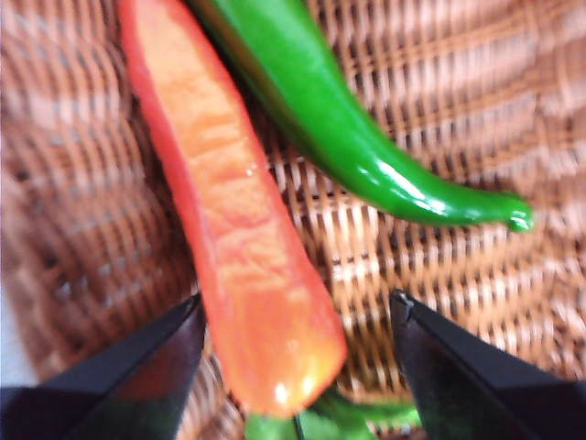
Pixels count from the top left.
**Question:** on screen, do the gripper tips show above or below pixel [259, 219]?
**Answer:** Below.

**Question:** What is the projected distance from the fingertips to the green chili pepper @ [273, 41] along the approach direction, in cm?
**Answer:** 2.1 centimetres.

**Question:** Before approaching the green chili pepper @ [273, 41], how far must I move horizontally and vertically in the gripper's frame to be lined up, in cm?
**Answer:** Left by 0.8 centimetres and up by 7.7 centimetres.

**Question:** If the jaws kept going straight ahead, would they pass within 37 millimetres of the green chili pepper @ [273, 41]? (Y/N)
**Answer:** N.

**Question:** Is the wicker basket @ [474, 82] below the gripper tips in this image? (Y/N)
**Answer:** N.

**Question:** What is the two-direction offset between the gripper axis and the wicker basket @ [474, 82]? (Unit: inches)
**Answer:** Right by 2.4 inches and up by 2.5 inches.

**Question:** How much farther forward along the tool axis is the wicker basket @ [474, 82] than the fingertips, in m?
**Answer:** 0.051 metres.

